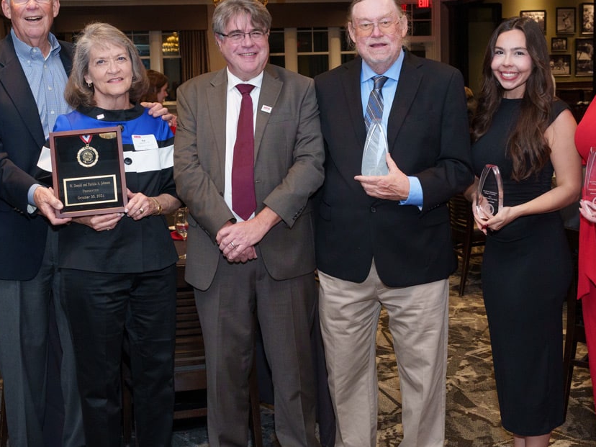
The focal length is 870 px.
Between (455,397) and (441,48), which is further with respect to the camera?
(441,48)

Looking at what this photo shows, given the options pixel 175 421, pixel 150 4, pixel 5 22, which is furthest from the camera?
pixel 150 4

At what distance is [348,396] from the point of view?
10.8 feet

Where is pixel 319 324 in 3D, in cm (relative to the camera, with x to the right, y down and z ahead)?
(9, 41, 352)

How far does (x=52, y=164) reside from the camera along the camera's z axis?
9.58ft

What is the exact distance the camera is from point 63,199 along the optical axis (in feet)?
9.58

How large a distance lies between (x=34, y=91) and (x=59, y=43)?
0.74 ft

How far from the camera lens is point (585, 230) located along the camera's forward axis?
304 centimetres

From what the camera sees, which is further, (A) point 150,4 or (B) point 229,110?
(A) point 150,4

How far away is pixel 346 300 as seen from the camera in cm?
319

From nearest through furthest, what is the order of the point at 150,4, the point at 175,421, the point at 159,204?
the point at 159,204 → the point at 175,421 → the point at 150,4

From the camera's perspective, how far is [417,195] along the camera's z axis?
3012 mm

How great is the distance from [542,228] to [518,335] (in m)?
0.39

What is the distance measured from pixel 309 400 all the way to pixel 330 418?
1.48 ft

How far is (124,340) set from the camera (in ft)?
11.0

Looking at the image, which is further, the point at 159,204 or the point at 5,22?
the point at 5,22

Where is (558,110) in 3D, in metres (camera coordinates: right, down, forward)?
(0.90, -0.39, 3.03)

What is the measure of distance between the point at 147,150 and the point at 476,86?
1608 cm

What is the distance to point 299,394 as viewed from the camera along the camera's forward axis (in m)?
3.27

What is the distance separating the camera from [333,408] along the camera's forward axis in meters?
3.58

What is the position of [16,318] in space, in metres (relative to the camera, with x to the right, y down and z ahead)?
(-1.07, 0.36, 3.26)

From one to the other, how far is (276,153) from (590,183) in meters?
1.08

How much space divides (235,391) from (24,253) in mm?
937
